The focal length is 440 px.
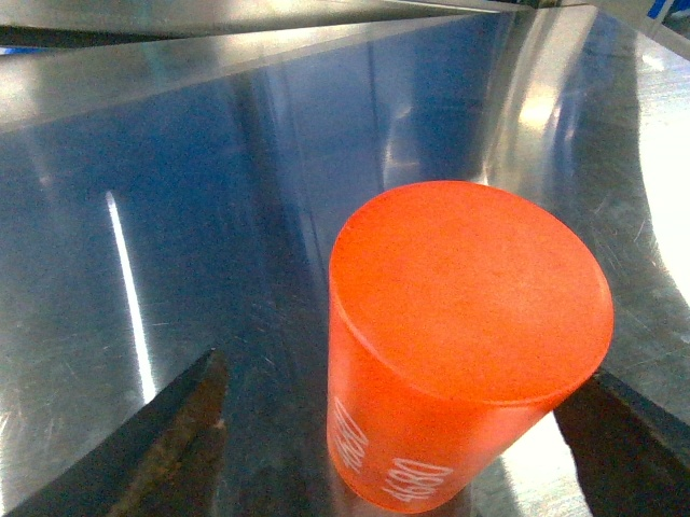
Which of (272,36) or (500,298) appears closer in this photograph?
(500,298)

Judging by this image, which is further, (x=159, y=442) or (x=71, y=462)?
(x=71, y=462)

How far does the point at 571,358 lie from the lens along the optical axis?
0.222ft

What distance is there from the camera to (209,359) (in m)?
0.09

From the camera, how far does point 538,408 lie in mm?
67

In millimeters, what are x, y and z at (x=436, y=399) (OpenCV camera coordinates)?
(12, 19, 62)

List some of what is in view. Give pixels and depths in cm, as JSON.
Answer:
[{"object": "orange capacitor", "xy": [464, 346], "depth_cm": 6.5}]

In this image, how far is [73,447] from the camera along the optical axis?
0.14 metres

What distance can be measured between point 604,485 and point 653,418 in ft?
0.06

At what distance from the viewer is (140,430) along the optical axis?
71 mm

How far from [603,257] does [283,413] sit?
15.1 cm

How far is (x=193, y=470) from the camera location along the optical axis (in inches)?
3.10

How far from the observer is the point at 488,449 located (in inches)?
3.26

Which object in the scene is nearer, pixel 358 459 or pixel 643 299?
pixel 358 459

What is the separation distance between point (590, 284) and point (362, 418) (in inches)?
1.91

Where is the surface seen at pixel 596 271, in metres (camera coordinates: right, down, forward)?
(0.043, 0.001, 0.076)

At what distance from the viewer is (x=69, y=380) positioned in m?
0.15

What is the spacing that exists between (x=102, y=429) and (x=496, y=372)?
0.444ft
